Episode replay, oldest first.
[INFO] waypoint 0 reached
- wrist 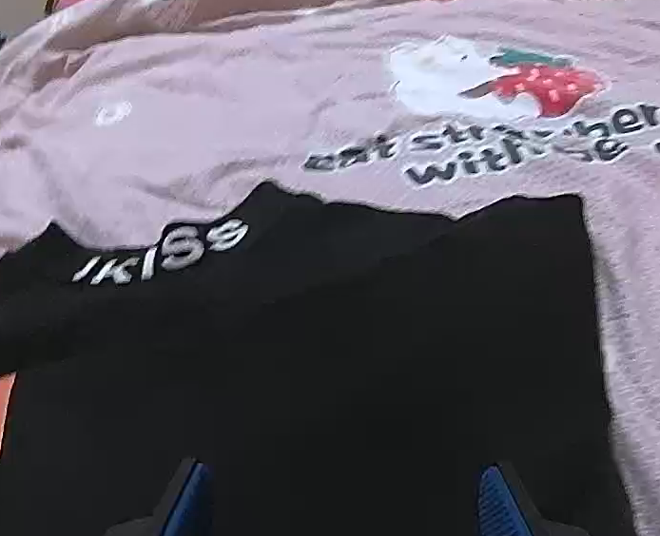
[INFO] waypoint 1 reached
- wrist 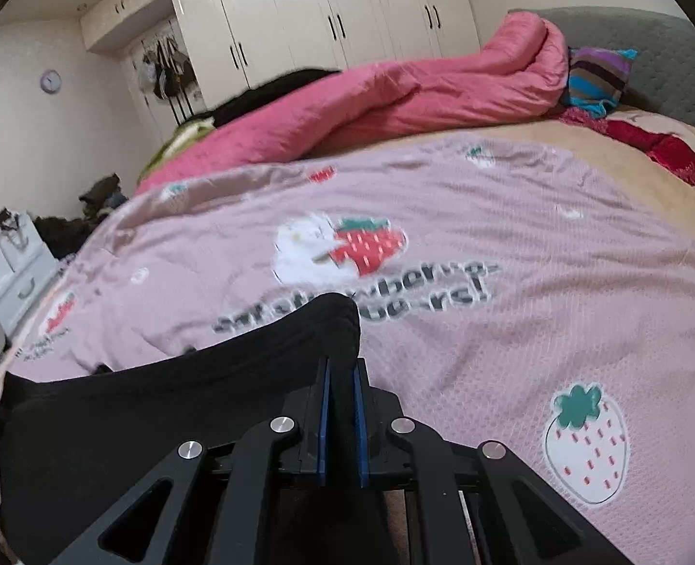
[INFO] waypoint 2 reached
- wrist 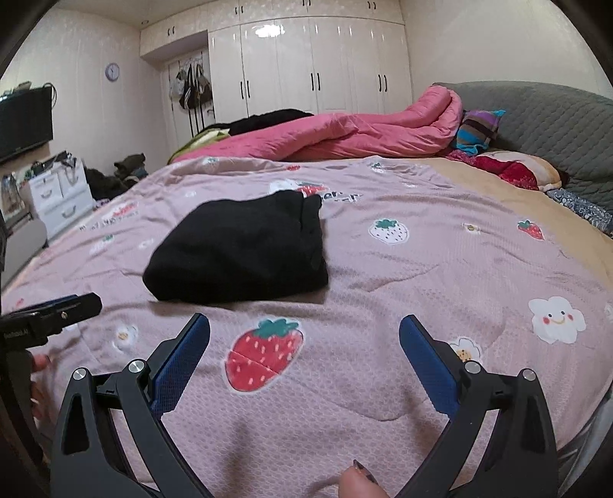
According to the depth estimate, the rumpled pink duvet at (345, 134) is 99.0 cm from the camera.
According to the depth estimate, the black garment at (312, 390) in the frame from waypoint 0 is 18.9 cm from the camera.
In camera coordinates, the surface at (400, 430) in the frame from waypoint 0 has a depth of 16.8 cm.
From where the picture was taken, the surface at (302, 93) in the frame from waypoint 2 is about 222.9 cm away.
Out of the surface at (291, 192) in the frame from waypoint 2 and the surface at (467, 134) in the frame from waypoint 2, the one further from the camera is the surface at (467, 134) in the frame from waypoint 2.
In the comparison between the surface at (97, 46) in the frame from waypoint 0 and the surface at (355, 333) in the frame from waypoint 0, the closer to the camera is the surface at (355, 333) in the frame from waypoint 0.
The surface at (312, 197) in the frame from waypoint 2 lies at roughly 35.2 cm from the camera.
